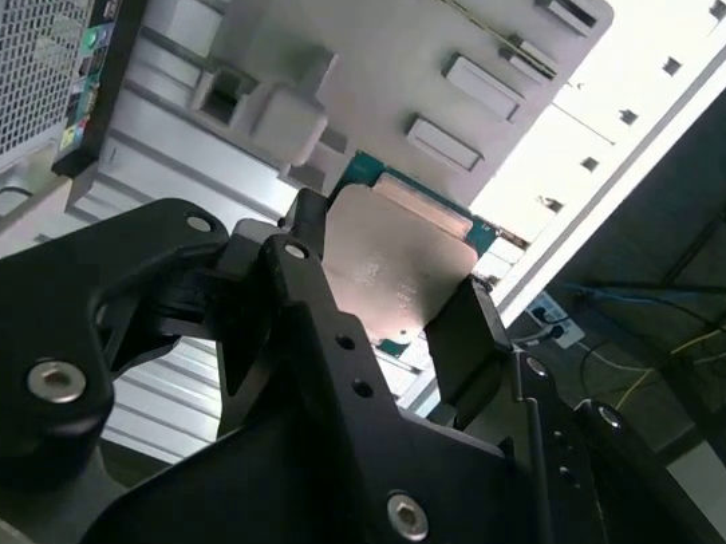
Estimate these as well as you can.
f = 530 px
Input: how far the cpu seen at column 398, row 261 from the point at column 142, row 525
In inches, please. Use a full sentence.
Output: Measured point to point, the cpu seen at column 398, row 261 and the point at column 142, row 525 are 3.9 inches apart.
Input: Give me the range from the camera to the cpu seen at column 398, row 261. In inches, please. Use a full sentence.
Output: From the viewpoint of this photo, the cpu seen at column 398, row 261 is 5.6 inches away.
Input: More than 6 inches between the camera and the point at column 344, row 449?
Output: No.
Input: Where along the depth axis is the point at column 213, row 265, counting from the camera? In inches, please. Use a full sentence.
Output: From the lens, the point at column 213, row 265 is about 4.0 inches away.
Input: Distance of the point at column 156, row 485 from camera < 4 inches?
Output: Yes.
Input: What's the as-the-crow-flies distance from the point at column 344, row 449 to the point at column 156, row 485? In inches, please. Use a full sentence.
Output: Measured in 3D, the distance from the point at column 344, row 449 to the point at column 156, row 485 is 0.9 inches.
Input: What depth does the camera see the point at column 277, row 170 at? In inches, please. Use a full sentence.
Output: Relative to the camera, the point at column 277, row 170 sits at a depth of 16.0 inches.
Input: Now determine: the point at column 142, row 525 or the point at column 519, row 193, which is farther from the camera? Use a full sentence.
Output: Comparing how far the point at column 142, row 525 and the point at column 519, row 193 are from the camera, the farther is the point at column 519, row 193.
